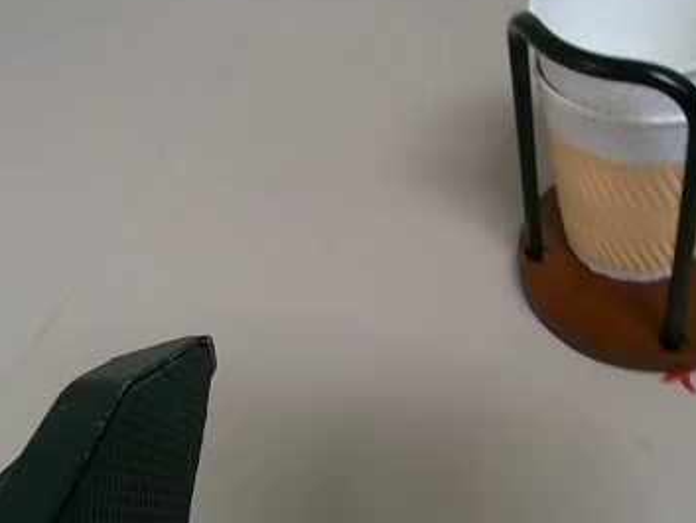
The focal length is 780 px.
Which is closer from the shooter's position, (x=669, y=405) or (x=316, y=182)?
(x=669, y=405)

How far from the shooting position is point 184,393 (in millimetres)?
94

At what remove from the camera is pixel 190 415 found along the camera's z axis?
96mm

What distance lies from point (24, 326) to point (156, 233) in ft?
0.233

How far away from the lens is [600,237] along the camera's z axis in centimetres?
27.2

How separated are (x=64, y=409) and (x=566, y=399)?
0.731 feet

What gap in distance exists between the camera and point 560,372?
278mm

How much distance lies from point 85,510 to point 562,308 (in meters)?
0.240

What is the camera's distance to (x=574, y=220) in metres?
0.278

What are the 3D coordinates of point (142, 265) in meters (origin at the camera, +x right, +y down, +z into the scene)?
(-0.093, 0.002, 0.356)

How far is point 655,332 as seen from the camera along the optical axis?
26.9 centimetres

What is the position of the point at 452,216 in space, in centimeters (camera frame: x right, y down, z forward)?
(4.5, -2.0, 33.3)

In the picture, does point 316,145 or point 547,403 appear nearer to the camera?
point 547,403

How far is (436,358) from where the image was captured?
291 millimetres

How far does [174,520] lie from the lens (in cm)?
8.9

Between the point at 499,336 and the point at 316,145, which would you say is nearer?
the point at 499,336

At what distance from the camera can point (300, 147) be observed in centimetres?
38.3

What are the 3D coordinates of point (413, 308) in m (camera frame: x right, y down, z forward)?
(0.026, 0.019, 0.308)

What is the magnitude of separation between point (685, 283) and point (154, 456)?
204 millimetres

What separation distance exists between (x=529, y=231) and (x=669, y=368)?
0.231 feet

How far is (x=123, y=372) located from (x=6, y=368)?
28.2 centimetres
